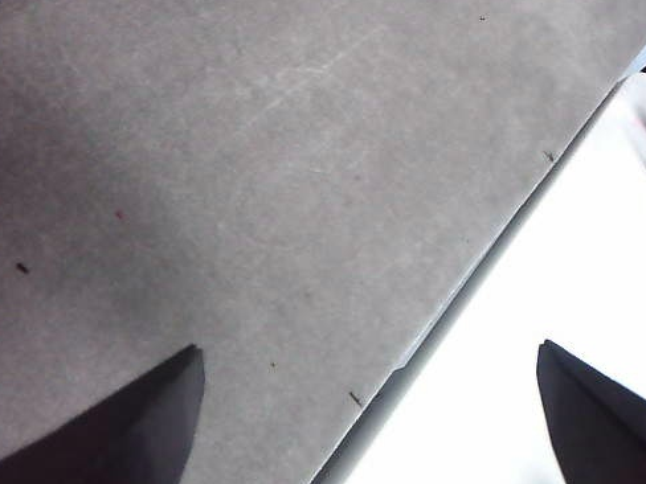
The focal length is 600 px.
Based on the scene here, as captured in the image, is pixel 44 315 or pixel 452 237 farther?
pixel 452 237

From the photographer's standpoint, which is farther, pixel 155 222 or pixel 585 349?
pixel 585 349

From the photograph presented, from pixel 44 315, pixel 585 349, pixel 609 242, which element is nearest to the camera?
pixel 44 315

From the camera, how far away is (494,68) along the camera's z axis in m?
0.398

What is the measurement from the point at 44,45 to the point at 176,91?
2.32 inches

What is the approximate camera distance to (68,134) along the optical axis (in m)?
0.274

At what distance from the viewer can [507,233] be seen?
0.373m

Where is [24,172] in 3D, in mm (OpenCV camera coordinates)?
(-125, -30, 264)

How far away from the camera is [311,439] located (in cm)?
28.7

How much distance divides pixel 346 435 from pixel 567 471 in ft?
0.662

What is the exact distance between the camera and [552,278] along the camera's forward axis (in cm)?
37.2

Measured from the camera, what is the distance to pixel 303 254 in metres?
0.308

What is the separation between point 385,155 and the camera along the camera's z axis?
343 millimetres

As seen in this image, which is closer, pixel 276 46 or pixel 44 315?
pixel 44 315

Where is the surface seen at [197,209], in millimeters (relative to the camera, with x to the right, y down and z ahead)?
(-59, -16, 290)

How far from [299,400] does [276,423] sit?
1.5 centimetres

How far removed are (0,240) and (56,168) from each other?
3.7 cm

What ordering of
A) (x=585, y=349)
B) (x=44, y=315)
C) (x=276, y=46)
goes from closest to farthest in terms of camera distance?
(x=44, y=315) < (x=276, y=46) < (x=585, y=349)

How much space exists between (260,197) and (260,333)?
0.068 metres

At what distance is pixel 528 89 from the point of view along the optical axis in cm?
40.8

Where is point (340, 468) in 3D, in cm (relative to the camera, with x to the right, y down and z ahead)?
(0.9, 10.7, 29.0)

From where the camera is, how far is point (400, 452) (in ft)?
0.991

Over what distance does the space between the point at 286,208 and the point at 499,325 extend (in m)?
0.144
